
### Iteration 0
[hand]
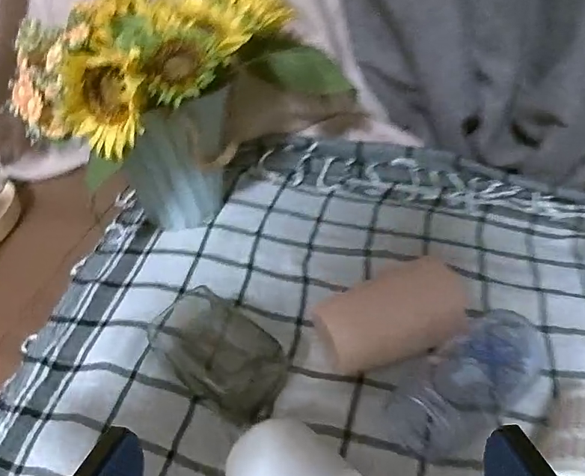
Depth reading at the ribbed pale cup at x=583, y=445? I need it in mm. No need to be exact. 225 millimeters, roughly.
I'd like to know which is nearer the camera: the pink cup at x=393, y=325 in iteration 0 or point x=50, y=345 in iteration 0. The pink cup at x=393, y=325 in iteration 0.
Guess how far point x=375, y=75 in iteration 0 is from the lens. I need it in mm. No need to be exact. It's roughly 564 millimeters from the lens.

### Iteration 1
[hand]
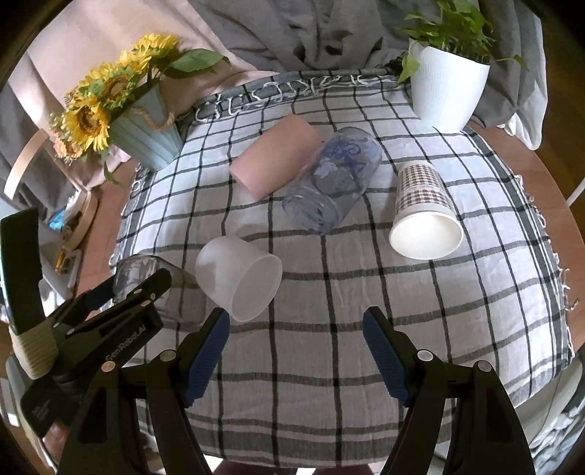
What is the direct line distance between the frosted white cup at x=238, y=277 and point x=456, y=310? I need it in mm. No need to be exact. My estimate is 210 millimeters.
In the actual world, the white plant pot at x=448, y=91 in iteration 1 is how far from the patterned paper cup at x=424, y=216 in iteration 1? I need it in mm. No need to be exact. roughly 247 millimeters
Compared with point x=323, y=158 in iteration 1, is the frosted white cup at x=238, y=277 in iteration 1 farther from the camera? No
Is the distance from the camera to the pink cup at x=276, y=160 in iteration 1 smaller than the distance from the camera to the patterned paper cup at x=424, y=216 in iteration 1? No
